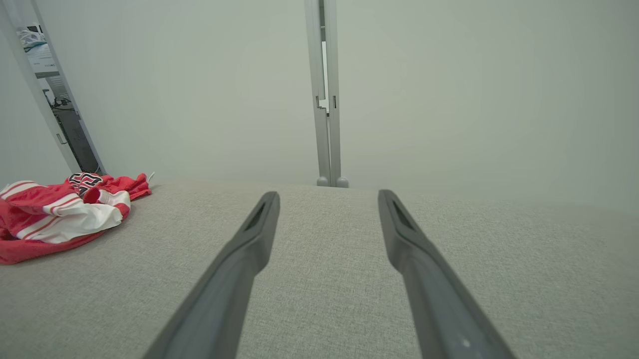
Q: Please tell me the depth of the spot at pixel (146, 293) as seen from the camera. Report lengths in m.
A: It's about 0.272 meters away.
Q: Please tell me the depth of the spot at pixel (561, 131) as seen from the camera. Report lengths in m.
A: It's about 0.614 meters away.
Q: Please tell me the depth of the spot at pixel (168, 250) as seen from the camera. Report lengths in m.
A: It's about 0.334 meters away.
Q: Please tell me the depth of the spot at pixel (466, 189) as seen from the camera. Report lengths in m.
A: It's about 0.737 meters away.
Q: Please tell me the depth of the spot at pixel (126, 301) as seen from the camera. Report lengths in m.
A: It's about 0.265 meters away.
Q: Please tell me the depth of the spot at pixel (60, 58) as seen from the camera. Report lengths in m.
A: It's about 0.884 meters away.
